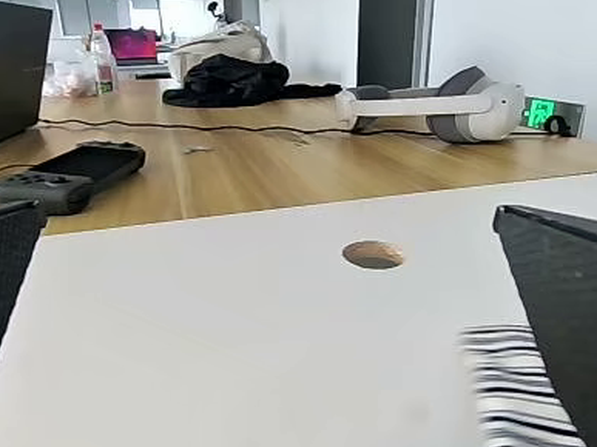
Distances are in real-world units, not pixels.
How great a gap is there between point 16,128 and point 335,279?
0.756 m

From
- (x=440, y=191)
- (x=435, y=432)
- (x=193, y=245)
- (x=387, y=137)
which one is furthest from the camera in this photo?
(x=387, y=137)

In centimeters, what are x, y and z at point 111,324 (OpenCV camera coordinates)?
(-11.7, 6.3, 29.3)

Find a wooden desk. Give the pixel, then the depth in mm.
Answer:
[247, 168], 614 mm

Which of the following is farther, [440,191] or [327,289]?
[440,191]

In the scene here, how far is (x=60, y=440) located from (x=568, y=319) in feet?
0.727

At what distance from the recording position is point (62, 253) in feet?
1.253

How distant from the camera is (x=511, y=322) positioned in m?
0.288

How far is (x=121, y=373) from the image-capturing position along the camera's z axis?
253 millimetres

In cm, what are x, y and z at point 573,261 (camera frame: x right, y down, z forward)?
(3.9, 0.5, 6.9)

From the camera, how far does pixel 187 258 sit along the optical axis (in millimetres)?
370

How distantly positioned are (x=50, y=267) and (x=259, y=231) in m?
0.170

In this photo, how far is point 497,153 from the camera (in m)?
0.645

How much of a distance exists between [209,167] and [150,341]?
1.239ft

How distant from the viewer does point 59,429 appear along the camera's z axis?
220 millimetres

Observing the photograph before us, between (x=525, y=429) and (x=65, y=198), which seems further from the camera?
(x=65, y=198)

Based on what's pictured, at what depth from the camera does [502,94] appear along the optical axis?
25.87 inches

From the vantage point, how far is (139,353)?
0.268 m
